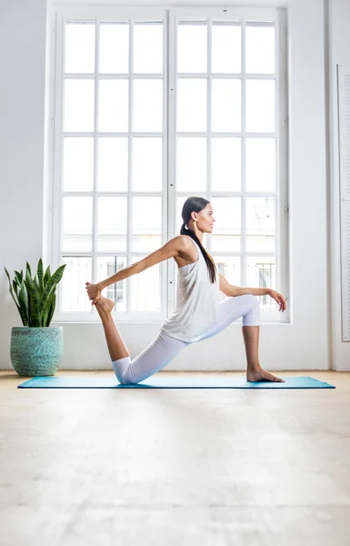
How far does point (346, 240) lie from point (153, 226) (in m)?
1.50

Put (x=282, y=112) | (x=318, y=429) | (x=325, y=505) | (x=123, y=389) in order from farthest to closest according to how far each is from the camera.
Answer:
(x=282, y=112)
(x=123, y=389)
(x=318, y=429)
(x=325, y=505)

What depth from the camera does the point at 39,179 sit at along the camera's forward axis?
457 centimetres

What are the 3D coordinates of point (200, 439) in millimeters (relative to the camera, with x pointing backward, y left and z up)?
(-1964, -84, -550)

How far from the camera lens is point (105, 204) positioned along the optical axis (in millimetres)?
4715

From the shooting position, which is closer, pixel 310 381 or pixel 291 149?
pixel 310 381

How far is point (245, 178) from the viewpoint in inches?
185

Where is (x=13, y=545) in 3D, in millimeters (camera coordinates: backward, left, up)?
(-1031, 282, -474)

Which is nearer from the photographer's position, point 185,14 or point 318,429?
point 318,429

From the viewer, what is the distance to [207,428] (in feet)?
7.09

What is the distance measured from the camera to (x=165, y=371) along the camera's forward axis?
4.33 m

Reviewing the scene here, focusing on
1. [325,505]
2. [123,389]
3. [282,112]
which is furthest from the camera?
[282,112]

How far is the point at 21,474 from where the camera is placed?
1.51m

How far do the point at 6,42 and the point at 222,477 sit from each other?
4.17 m

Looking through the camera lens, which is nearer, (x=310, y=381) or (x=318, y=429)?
(x=318, y=429)

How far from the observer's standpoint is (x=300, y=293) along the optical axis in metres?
4.53

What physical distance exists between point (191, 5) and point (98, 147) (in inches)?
54.2

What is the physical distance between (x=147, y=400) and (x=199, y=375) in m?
1.28

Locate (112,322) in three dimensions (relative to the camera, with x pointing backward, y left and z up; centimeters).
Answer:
(-343, 36, -29)

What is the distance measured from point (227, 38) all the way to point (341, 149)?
1300mm

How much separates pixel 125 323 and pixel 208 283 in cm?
119

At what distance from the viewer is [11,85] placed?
461 cm

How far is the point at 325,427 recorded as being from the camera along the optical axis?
217cm
